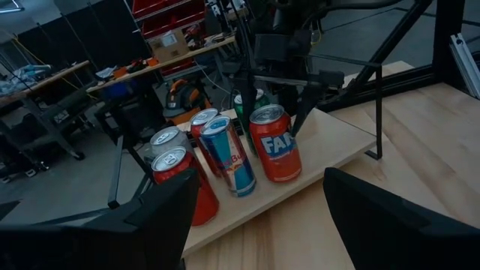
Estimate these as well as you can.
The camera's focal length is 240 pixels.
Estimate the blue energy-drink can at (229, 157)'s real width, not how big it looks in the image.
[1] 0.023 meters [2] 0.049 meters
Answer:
[2]
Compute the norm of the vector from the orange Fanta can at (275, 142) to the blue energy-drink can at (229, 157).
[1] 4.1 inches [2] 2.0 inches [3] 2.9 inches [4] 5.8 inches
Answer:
[3]
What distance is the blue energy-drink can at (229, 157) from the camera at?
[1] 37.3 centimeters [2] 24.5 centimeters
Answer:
[1]
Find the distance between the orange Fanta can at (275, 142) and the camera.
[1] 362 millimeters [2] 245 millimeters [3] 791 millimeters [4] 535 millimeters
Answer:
[1]
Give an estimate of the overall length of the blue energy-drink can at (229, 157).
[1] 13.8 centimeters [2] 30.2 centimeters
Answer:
[1]
